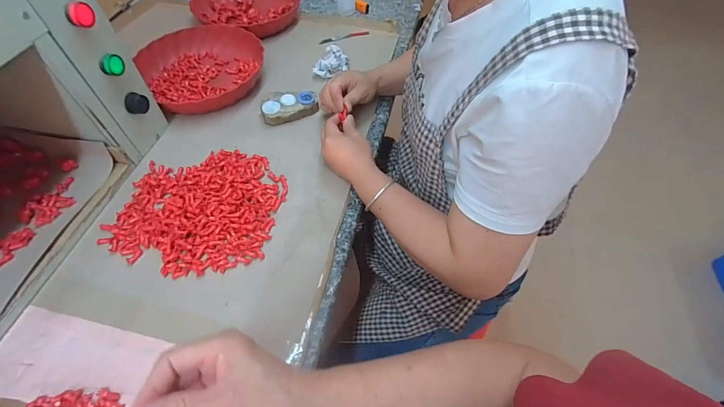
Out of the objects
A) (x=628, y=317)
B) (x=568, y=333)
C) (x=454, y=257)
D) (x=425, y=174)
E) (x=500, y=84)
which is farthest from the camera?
(x=568, y=333)

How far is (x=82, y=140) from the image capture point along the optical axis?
0.526 metres

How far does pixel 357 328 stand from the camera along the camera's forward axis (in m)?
0.659

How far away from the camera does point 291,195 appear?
515 mm

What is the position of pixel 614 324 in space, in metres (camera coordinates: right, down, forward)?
(1.046, 0.503, 1.403)

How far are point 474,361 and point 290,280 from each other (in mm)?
248

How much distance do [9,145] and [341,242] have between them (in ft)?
1.743

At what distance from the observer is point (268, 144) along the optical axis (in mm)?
584

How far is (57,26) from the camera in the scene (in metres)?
0.398

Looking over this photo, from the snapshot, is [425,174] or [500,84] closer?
[500,84]

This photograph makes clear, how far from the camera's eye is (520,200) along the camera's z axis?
33.0cm

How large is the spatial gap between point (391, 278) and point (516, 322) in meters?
1.389

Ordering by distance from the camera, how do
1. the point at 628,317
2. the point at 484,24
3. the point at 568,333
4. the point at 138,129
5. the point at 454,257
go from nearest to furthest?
the point at 484,24, the point at 454,257, the point at 138,129, the point at 628,317, the point at 568,333

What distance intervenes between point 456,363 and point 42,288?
1.678ft

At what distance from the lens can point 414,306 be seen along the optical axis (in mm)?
615

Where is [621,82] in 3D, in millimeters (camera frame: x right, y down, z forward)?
(229, -107, 300)

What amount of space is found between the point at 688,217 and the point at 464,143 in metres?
1.629

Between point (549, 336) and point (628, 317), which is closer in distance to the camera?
point (628, 317)

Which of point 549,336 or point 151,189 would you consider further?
point 549,336

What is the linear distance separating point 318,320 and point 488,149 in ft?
0.915

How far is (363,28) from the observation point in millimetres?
819

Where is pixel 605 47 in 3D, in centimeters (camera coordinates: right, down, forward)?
(19.9, -12.8, 27.6)

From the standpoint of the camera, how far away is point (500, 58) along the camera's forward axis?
0.307 meters
